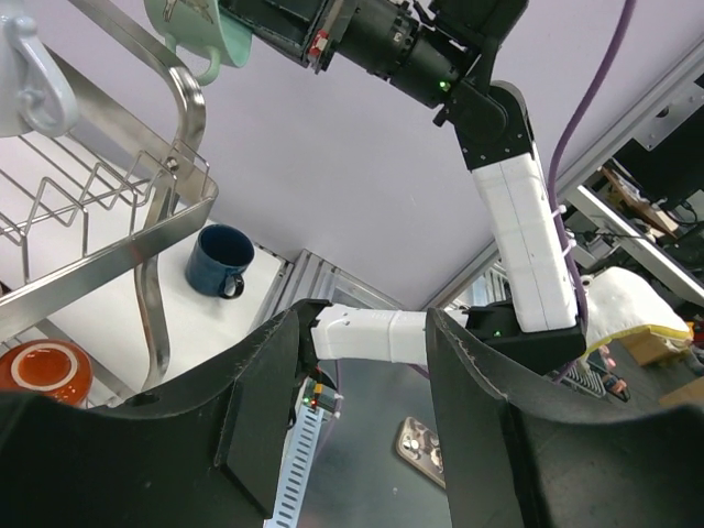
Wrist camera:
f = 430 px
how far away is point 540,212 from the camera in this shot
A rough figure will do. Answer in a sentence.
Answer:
I'd estimate 15 inches.
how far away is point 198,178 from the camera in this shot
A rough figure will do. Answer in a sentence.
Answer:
I'd estimate 12 inches.
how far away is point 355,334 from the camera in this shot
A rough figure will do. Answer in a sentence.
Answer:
I'd estimate 21 inches.
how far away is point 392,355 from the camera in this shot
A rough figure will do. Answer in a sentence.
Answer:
I'd estimate 21 inches.
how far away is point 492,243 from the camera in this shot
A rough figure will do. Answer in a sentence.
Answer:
I'd estimate 32 inches.
